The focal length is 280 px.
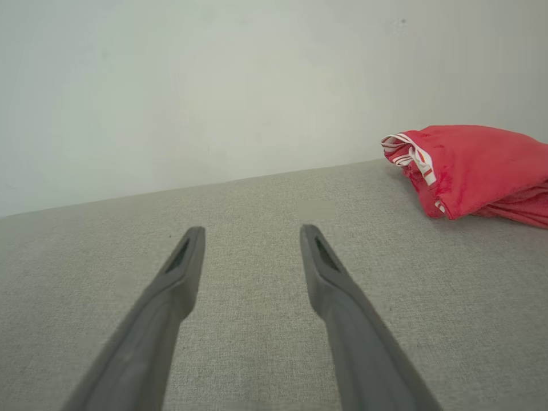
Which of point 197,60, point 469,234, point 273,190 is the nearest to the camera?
point 469,234

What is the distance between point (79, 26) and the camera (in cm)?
54.5

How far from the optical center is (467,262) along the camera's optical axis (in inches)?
10.08

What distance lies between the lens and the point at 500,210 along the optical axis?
0.293 meters

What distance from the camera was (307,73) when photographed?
0.584m

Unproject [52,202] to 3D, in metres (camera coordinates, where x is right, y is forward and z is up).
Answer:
(-0.581, 0.703, 0.010)

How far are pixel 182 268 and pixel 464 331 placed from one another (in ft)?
0.704

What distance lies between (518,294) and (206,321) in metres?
0.256

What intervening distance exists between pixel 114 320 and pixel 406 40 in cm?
65.7

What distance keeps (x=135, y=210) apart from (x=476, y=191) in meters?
0.444

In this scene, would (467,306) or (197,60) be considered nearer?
(467,306)

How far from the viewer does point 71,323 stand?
246 mm

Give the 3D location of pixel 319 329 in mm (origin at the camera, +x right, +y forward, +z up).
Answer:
(35, 214, -97)

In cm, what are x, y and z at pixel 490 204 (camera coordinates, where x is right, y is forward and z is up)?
(22.3, 29.5, 0.1)

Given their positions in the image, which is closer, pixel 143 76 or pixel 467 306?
pixel 467 306

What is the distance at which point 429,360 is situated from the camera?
18.6cm

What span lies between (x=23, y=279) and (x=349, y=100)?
62.2 cm

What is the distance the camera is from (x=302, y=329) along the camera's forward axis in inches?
8.50

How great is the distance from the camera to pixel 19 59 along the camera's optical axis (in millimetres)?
565

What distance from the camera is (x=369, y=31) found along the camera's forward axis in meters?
0.553

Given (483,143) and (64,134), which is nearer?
(483,143)

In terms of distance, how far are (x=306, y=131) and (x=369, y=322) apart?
0.590m

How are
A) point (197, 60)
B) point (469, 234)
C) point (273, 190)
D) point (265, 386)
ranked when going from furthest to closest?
point (197, 60)
point (273, 190)
point (469, 234)
point (265, 386)
